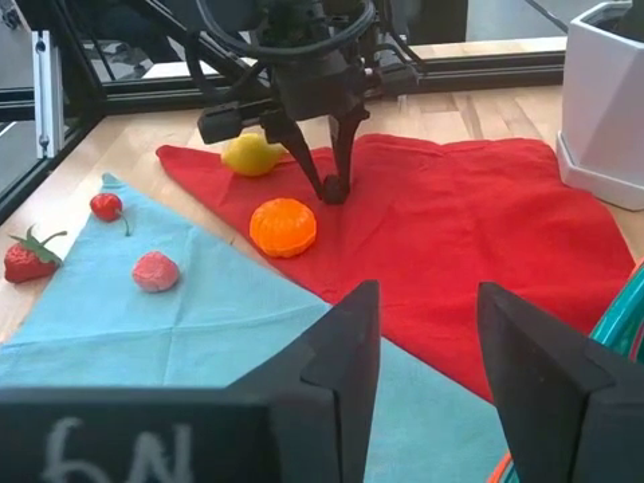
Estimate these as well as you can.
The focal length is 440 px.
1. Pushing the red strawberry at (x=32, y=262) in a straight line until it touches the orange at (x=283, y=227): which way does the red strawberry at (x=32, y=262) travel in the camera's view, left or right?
right
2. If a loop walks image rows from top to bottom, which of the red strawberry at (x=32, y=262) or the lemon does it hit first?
the lemon
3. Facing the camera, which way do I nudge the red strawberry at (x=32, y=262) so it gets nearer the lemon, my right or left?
left
